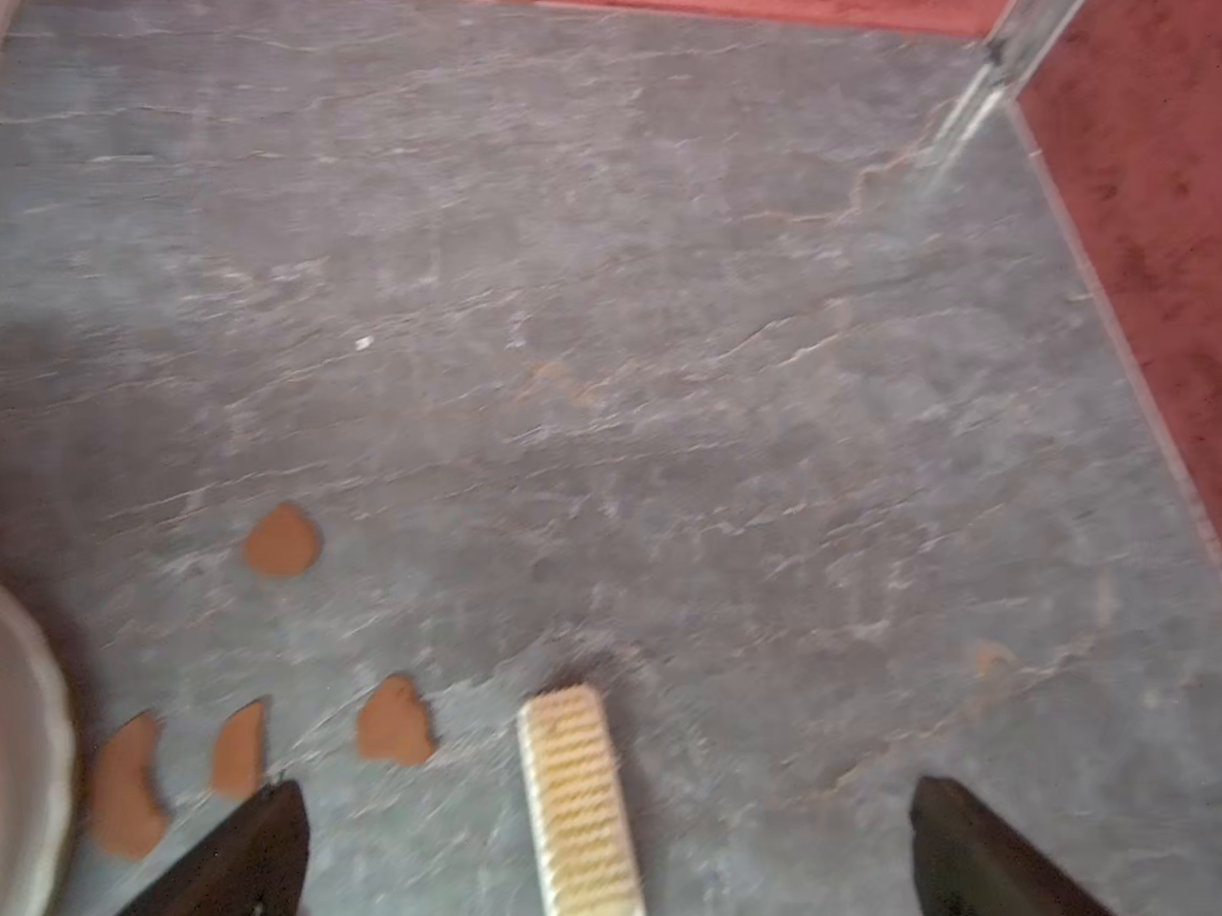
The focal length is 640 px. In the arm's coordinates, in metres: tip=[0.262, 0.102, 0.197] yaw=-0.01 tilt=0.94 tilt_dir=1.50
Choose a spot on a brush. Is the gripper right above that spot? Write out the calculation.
Brush: pixel (582, 828)
Spot straight below the gripper: (576, 819)
Offset right in the image ~ 0.002 m
Offset up in the image ~ -0.003 m
Image right, in the arm's axes = (cos(yaw), sin(yaw)) = (cos(-0.01), sin(-0.01)) = (1.000, -0.010)
Image up, in the arm's axes = (-sin(yaw), cos(yaw)) = (0.010, 1.000)
Move = offset right * image right + offset up * image up = 0.002 * (1.000, -0.010) + (-0.003) * (0.010, 1.000) = (0.002, -0.003) m
New position = tip + move = (0.262, 0.102) + (0.002, -0.003) = (0.264, 0.099) m
Length of the move = sqrt(0.002**2 + (-0.003)**2) = 0.004 m
Lined up (within 0.02 m)? 0.004 < 0.02, so yes
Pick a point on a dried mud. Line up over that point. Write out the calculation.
Dried mud: pixel (397, 720)
Spot straight below the gripper: (576, 819)
Offset right in the image ~ -0.074 m
Offset up in the image ~ 0.033 m
Image right, in the arm's axes = (cos(yaw), sin(yaw)) = (cos(-0.01), sin(-0.01)) = (1.000, -0.010)
Image up, in the arm's axes = (-sin(yaw), cos(yaw)) = (0.010, 1.000)
Move = offset right * image right + offset up * image up = -0.074 * (1.000, -0.010) + 0.033 * (0.010, 1.000) = (-0.074, 0.034) m
New position = tip + move = (0.262, 0.102) + (-0.074, 0.034) = (0.188, 0.136) m
Length of the move = sqrt((-0.074)**2 + 0.034**2) = 0.081 m
Lined up to begin with (within 0.02 m)? 0.081 >= 0.02, so no
